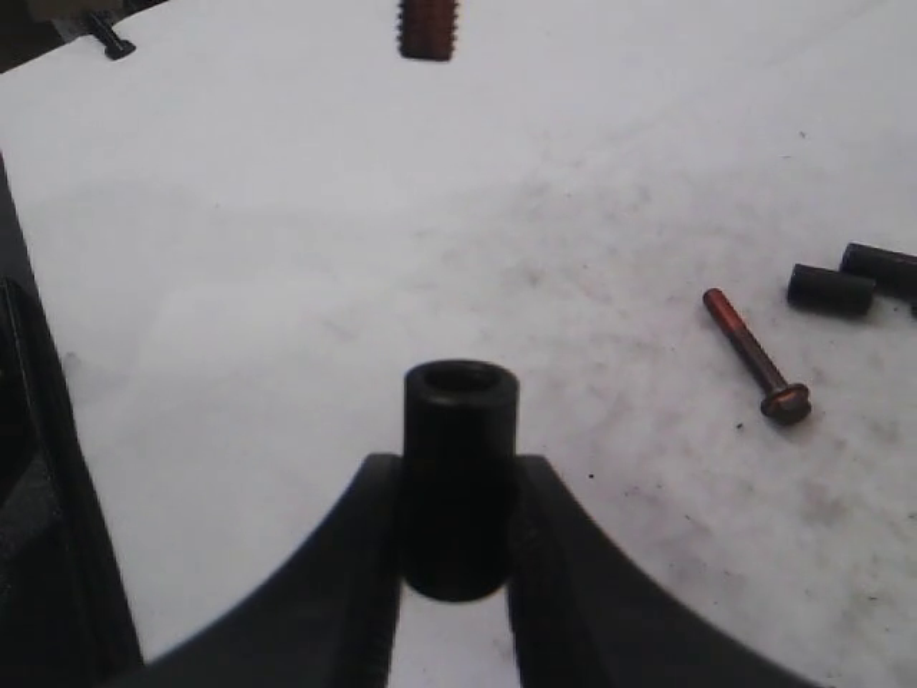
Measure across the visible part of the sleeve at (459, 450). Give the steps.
Real size ≈ 3.8 cm
Opposite edges: (454, 602), (462, 360)
Size in pixels = sqrt((462 - 454)^2 + (602 - 360)^2) = 242 px
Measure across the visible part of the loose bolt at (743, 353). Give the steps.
Real size ≈ 6.7 cm
Opposite edges: (708, 313), (802, 419)
Size in pixels = sqrt((802 - 708)^2 + (419 - 313)^2) = 142 px
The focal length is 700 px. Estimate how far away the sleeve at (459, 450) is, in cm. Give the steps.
Depth = focal length * real size / size in pixels = 700 * 3.8 / 242 = 11.0 cm
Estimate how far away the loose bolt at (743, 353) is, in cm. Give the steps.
Depth = focal length * real size / size in pixels = 700 * 6.7 / 142 = 33.0 cm
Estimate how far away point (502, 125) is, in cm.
45.1
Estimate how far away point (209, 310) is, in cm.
39.2
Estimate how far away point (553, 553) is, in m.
0.086
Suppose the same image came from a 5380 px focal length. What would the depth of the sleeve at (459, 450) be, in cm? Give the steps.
Depth = focal length * real size / size in pixels = 5380 * 3.8 / 242 = 84.5 cm
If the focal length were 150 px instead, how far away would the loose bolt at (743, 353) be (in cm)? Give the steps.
Depth = focal length * real size / size in pixels = 150 * 6.7 / 142 = 7.1 cm
